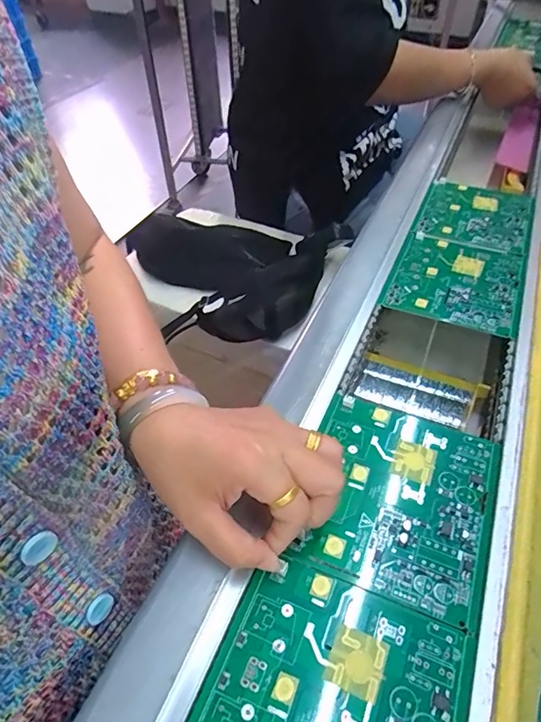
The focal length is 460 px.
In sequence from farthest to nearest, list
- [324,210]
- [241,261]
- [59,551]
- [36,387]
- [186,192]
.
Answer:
[186,192] > [324,210] > [241,261] > [59,551] > [36,387]

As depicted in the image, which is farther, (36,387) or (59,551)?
(59,551)

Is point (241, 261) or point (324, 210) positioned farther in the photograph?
point (324, 210)

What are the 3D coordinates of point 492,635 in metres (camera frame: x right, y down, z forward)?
(0.118, 0.146, 0.232)

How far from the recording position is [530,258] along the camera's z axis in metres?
0.466

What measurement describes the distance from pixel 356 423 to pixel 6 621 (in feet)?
0.772

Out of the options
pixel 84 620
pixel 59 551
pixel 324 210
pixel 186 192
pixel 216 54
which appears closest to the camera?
pixel 59 551

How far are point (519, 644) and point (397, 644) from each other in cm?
6.1

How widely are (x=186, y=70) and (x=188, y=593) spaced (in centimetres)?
178.8

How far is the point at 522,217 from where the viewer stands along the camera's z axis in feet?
1.701

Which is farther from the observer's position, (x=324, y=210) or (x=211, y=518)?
(x=324, y=210)

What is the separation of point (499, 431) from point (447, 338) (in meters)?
0.262

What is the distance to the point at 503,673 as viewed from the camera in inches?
8.50

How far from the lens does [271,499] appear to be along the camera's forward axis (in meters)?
0.237

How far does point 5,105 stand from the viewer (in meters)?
0.218

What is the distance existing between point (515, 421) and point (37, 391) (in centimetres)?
30.6

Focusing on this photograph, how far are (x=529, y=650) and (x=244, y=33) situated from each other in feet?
3.398

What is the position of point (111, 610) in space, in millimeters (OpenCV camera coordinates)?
(-96, 152, 278)

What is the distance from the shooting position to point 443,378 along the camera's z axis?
475 mm

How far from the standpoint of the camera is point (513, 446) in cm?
31.1

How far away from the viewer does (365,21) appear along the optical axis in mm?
708

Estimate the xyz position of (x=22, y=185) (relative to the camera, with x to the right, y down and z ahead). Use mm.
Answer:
(-117, -83, 226)

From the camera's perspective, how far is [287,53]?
2.755 feet
